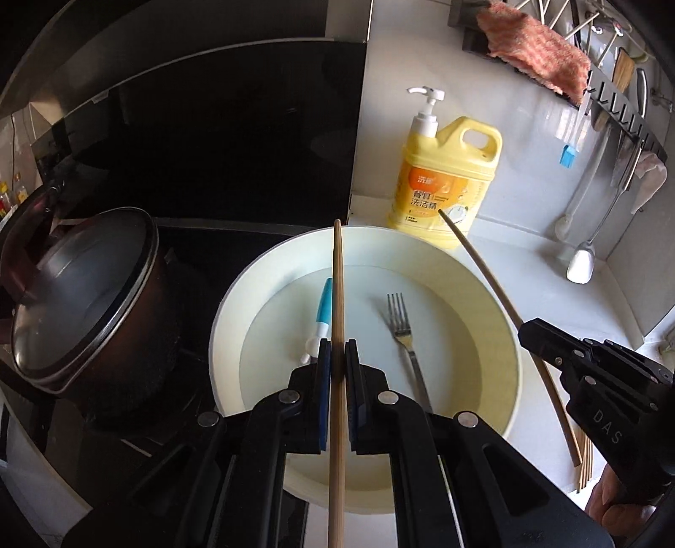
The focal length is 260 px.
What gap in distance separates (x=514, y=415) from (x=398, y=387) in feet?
0.384

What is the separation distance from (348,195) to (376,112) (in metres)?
0.142

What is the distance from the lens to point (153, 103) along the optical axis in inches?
9.50

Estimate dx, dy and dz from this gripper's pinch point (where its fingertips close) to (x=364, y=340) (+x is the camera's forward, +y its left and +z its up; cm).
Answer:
(13.4, -2.8, -2.6)

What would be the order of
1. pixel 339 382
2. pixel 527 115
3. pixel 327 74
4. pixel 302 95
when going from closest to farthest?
pixel 339 382, pixel 327 74, pixel 302 95, pixel 527 115

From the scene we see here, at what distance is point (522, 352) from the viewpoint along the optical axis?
0.901 ft

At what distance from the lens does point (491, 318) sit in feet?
0.810

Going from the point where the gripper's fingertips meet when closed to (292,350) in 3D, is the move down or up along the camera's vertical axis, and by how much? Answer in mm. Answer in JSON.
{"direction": "down", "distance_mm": 33}

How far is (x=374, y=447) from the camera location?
2.49 inches

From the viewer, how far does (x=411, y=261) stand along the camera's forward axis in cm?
31.4

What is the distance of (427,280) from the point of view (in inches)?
12.42

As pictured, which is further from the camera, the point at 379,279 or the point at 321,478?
the point at 379,279

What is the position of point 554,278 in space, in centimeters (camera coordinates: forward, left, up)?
(39.6, -44.9, 0.6)

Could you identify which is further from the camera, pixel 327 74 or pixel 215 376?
pixel 327 74

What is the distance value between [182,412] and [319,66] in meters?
0.379

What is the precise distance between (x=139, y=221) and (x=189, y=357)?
0.128 metres

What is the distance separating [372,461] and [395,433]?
167mm

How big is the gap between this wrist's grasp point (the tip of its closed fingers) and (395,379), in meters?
0.137

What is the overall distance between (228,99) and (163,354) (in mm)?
304

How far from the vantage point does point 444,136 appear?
0.275 metres

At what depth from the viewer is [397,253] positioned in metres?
0.314

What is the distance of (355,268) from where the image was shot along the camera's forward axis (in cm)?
32.9

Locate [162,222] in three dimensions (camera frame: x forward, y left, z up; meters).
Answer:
(0.406, 0.337, 0.114)

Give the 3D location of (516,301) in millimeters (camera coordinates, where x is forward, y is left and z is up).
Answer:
(346, -289, -32)

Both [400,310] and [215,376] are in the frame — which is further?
[400,310]

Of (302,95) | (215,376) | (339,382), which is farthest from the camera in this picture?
(302,95)

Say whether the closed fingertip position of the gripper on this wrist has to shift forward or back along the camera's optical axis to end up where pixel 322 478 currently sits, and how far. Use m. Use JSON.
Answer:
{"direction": "forward", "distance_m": 0.040}
